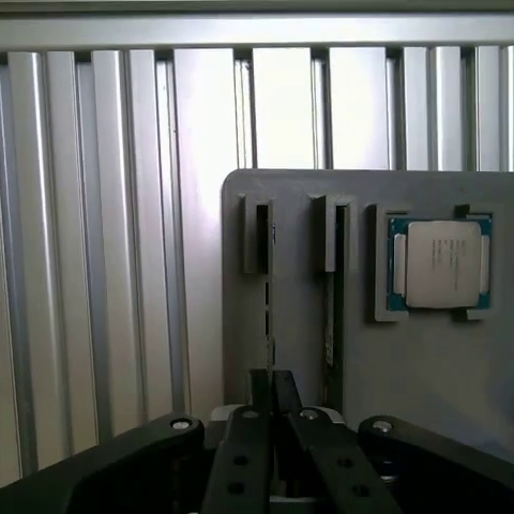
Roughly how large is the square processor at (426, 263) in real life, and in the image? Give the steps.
Actual span: about 4.9 cm
Edges: (389, 263), (488, 263)
Apparent span = 488 - 389 = 99 px
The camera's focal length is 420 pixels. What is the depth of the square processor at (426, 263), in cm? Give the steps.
Depth = focal length * actual span / apparent span = 420 * 4.9 / 99 = 20.8 cm
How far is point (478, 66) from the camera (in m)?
0.222
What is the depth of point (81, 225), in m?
0.213
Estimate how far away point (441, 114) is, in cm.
22.1
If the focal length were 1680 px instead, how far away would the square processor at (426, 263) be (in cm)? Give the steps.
Depth = focal length * actual span / apparent span = 1680 * 4.9 / 99 = 83.2 cm
